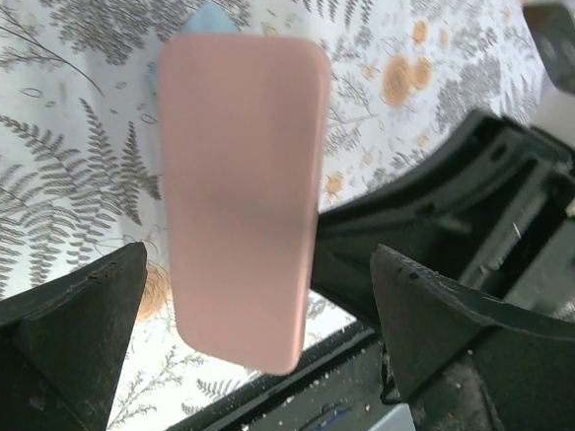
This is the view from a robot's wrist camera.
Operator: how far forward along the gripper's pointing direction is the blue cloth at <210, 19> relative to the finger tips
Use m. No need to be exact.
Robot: about 0.15 m
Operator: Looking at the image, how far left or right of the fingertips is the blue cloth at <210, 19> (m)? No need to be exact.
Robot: left: 0.03 m
